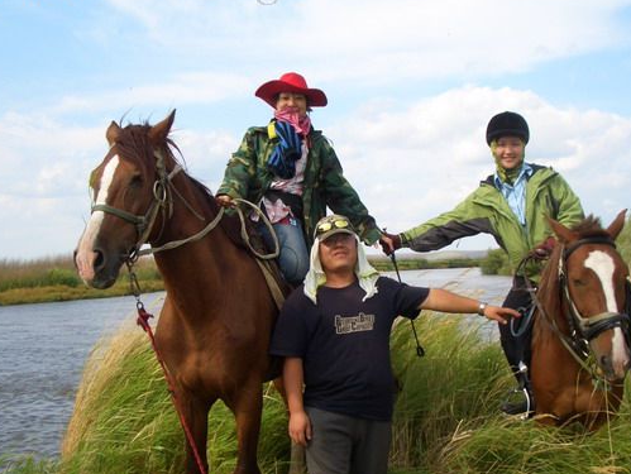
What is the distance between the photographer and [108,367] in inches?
241

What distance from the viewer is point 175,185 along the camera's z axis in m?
3.65

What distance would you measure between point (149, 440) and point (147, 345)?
133 centimetres

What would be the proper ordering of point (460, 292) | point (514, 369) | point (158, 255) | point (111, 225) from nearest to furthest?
1. point (111, 225)
2. point (158, 255)
3. point (514, 369)
4. point (460, 292)

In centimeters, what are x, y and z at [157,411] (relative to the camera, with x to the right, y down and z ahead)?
(-124, 136, 540)

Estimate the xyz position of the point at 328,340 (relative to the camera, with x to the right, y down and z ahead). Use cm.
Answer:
(6, 52, 346)

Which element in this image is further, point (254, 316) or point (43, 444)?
point (43, 444)

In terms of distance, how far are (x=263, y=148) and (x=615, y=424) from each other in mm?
2636

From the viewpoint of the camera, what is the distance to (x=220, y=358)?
11.7ft

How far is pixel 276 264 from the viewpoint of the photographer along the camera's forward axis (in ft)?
13.8

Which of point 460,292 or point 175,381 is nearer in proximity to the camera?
point 175,381

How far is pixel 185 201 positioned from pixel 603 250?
7.28ft

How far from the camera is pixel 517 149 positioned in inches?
188

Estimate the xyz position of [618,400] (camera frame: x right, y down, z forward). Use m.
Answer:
(1.78, 0.96, 4.04)

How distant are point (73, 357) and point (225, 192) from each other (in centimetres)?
1220

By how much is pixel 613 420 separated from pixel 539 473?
64 cm

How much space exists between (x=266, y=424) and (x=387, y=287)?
5.93ft

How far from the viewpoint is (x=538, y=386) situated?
4187 mm

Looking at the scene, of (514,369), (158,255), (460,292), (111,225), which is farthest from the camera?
(460,292)

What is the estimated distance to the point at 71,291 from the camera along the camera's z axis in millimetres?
32921

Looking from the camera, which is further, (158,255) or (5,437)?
(5,437)

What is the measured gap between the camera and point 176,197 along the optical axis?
364 centimetres

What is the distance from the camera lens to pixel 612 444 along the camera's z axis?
3.58 metres
